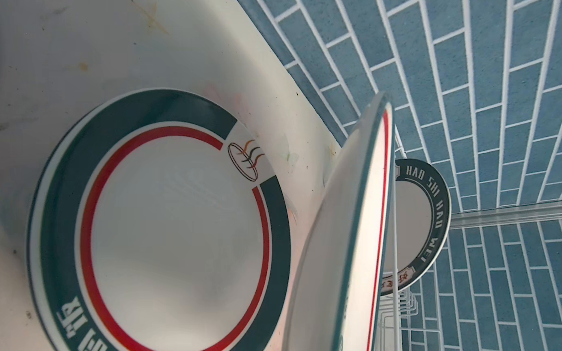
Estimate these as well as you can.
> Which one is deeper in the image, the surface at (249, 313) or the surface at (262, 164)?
the surface at (262, 164)
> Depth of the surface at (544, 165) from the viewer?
560 mm
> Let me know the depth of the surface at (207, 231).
222 mm
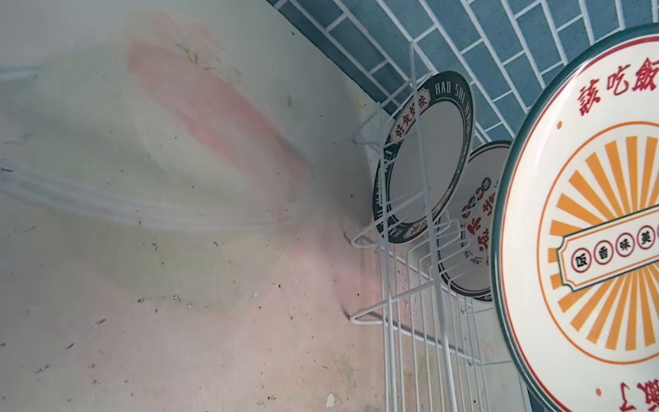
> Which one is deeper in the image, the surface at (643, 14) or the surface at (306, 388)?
the surface at (643, 14)
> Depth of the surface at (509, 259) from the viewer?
162 mm
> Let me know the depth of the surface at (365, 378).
353 mm
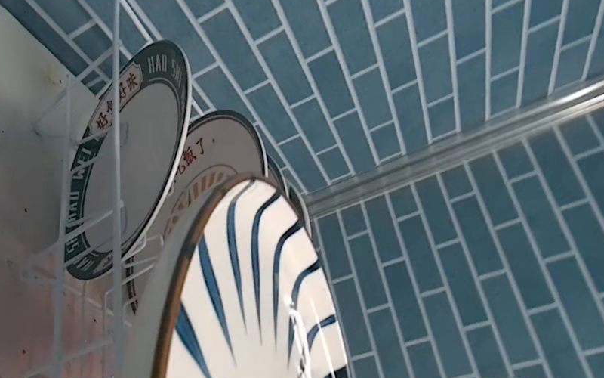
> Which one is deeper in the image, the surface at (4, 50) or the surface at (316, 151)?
the surface at (316, 151)
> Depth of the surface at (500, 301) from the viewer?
774 mm
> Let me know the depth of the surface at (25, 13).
494 mm
